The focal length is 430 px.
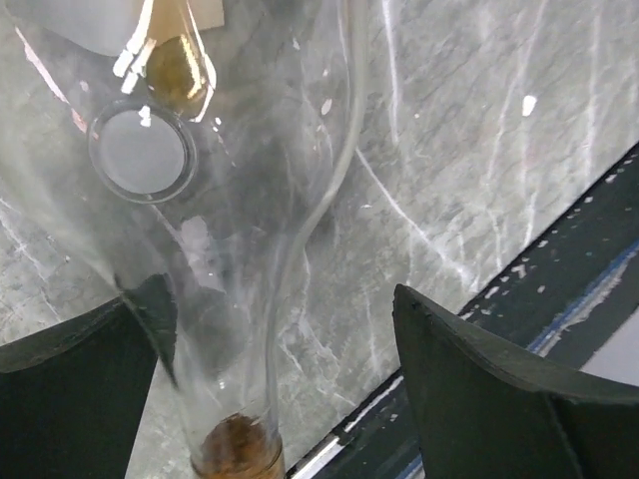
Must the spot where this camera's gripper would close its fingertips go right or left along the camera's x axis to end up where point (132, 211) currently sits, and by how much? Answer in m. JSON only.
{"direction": "left", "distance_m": 0.053}

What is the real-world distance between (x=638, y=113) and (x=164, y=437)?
1.022ft

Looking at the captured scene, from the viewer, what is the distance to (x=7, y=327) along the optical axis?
14.2cm

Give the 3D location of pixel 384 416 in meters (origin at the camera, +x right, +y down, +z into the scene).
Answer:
(0.036, 0.097, 0.236)

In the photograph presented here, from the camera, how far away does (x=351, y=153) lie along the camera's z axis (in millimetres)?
183

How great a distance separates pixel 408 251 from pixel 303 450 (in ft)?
0.38

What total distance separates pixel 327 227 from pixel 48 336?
0.12m

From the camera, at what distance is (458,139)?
20.7cm

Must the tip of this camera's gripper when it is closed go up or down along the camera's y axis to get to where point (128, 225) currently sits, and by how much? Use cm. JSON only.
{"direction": "up", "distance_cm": 2.4}

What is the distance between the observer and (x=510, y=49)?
20.6 centimetres

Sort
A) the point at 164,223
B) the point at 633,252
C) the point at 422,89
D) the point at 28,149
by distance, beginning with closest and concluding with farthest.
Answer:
the point at 28,149 < the point at 164,223 < the point at 422,89 < the point at 633,252

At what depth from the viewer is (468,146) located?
211 mm

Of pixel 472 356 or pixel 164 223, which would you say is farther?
pixel 164 223

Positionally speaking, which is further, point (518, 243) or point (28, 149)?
point (518, 243)

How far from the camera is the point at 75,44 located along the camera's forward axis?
0.13 m

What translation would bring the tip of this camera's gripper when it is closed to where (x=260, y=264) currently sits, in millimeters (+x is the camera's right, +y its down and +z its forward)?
(-11, -8, 30)

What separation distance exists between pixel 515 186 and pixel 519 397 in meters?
0.19

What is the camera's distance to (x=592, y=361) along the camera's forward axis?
0.31 m

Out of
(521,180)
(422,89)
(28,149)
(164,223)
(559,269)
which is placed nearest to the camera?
(28,149)

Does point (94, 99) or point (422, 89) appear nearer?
point (94, 99)

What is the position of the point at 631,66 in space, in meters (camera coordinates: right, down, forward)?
(0.174, -0.096, 0.247)

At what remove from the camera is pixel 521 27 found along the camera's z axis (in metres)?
0.20

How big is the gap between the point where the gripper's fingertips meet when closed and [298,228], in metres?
0.04

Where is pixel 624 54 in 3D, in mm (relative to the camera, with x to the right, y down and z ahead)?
(166, -101, 242)

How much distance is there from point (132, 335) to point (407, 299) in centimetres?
7.9

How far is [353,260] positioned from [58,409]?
0.457 ft

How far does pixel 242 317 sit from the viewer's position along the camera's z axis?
0.593 feet
